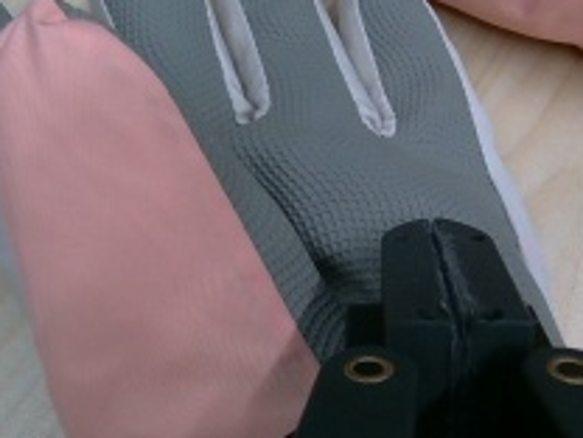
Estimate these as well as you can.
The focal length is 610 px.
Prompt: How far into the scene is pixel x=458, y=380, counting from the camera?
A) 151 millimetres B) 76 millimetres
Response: B)

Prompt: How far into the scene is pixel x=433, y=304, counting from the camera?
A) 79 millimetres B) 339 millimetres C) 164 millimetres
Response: A)

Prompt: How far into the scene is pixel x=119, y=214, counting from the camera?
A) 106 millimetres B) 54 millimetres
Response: A)

